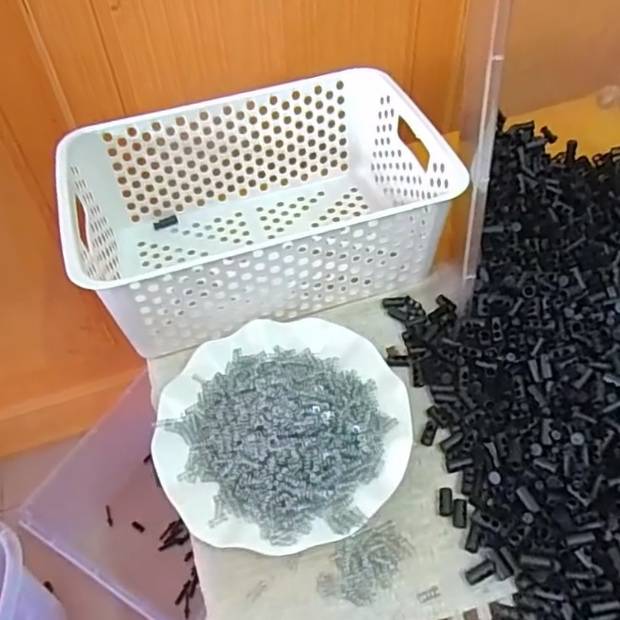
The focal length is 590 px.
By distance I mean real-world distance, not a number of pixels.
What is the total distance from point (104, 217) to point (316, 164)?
0.221 m

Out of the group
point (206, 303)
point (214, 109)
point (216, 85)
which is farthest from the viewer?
point (216, 85)

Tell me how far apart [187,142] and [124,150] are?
0.193ft

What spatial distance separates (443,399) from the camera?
457mm

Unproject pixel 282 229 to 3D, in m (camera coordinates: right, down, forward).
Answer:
(-0.027, -0.081, 0.596)

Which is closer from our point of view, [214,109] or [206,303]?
[206,303]

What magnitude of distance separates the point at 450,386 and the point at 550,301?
0.098 meters

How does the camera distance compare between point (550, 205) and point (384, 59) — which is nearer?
point (550, 205)

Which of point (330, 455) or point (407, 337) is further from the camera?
point (407, 337)

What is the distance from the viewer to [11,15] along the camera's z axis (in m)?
0.526

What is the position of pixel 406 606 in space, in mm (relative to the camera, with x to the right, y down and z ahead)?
(61, 187, 374)

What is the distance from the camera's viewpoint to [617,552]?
36.7 centimetres

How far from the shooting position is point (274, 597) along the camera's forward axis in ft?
1.237

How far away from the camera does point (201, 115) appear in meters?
0.552

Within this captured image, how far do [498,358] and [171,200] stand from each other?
352 mm

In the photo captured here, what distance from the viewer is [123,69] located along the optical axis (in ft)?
1.948

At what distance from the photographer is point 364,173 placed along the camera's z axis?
0.631m

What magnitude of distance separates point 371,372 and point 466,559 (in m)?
0.148

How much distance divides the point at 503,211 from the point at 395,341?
0.139m

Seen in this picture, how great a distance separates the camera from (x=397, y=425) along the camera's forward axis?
43.5 cm

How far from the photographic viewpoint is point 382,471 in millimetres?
414

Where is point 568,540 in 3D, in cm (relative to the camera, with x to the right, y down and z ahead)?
(16.3, 14.5, 37.4)

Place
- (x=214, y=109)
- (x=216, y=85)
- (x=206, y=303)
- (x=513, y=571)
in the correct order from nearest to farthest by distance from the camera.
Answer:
(x=513, y=571) → (x=206, y=303) → (x=214, y=109) → (x=216, y=85)
